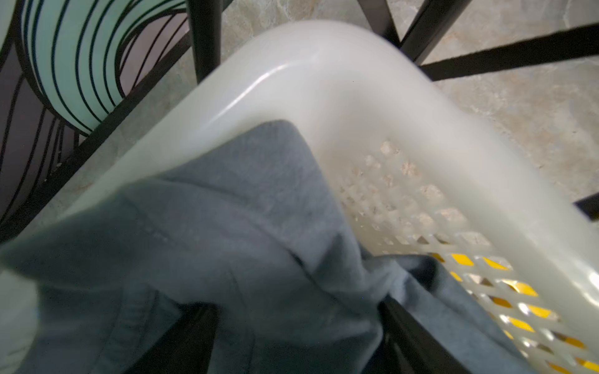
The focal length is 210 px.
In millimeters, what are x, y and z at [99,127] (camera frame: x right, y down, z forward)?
(-189, -55, 201)

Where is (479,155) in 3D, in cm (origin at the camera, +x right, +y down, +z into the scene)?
(6.1, -1.0, 7.0)

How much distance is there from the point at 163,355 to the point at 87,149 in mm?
226

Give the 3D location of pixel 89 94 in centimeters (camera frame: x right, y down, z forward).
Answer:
(-18.6, -7.9, 18.8)

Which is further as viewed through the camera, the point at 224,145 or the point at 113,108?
the point at 113,108

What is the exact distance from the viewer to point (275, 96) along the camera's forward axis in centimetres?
7.6

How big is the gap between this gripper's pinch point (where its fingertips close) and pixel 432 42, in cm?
14.5

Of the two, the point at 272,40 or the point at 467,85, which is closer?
the point at 272,40

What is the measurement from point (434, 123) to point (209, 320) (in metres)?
0.108

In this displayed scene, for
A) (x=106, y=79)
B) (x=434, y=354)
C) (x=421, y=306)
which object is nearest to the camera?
(x=434, y=354)

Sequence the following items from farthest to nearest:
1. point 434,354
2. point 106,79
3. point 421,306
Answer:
point 106,79 > point 421,306 > point 434,354

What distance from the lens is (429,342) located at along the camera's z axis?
0.218ft

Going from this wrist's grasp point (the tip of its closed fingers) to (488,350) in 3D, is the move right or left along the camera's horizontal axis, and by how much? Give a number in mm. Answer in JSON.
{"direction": "right", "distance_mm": 79}

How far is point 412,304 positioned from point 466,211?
0.041 m

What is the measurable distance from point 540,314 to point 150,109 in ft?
0.936

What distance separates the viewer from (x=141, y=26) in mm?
184

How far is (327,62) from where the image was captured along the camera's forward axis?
7.2cm

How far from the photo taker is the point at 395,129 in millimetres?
78

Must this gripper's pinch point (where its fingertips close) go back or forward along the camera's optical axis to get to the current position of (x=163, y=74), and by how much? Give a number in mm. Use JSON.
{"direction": "forward", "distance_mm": 105}

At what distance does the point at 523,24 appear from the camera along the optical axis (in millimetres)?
203

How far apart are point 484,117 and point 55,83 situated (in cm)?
37.1

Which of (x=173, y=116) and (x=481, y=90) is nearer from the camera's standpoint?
(x=173, y=116)

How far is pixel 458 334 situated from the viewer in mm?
85

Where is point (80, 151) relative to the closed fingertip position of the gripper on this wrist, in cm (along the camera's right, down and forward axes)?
(-20.8, -8.4, 10.5)

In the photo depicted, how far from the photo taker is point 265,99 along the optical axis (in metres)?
0.075

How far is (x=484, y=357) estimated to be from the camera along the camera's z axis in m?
0.085

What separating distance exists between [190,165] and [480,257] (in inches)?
4.57
